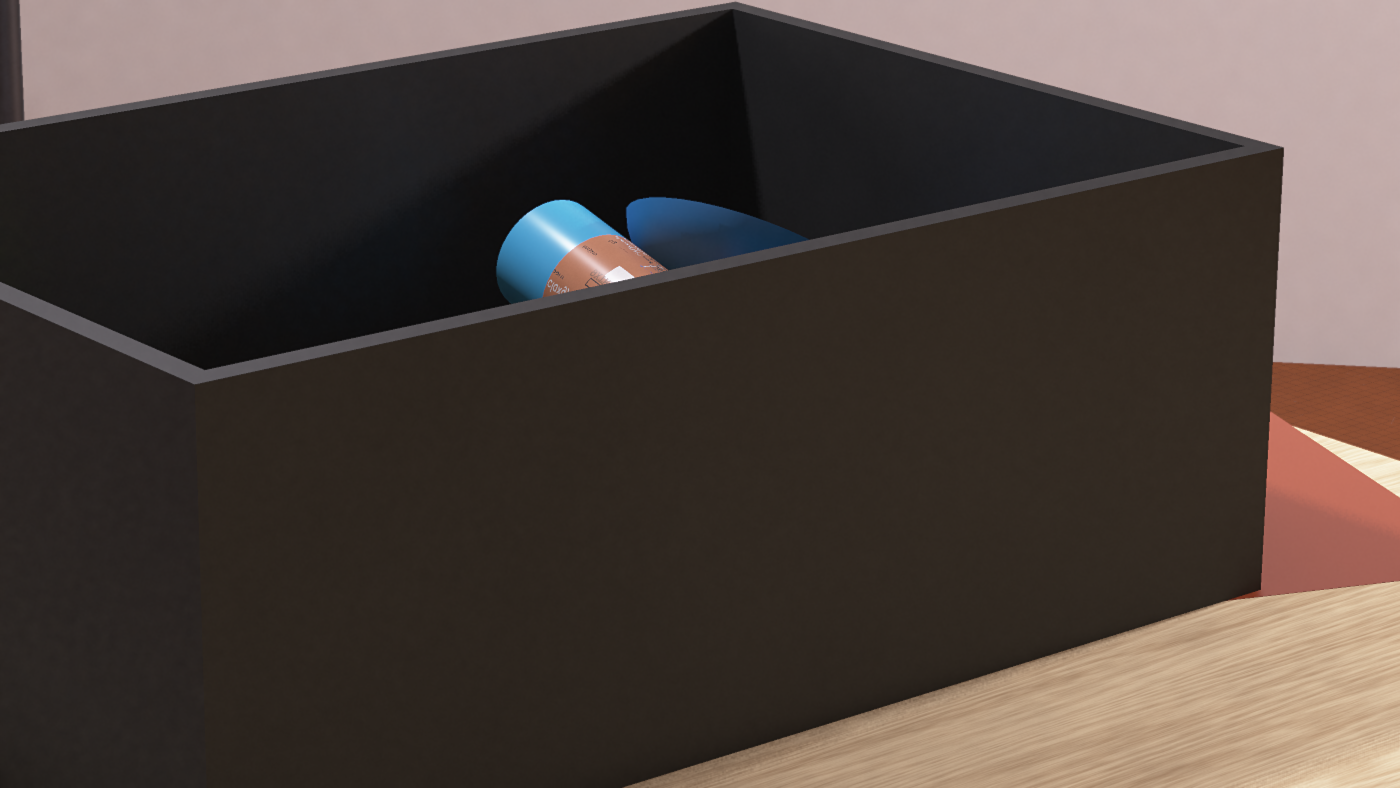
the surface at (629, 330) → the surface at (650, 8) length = 3.7 meters
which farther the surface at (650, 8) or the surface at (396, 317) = the surface at (650, 8)
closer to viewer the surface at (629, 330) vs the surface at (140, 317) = the surface at (629, 330)
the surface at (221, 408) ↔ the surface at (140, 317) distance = 0.4 meters
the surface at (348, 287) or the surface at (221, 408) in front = the surface at (221, 408)
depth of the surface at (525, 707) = 1.7 meters
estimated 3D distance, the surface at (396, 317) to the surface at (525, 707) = 0.4 meters
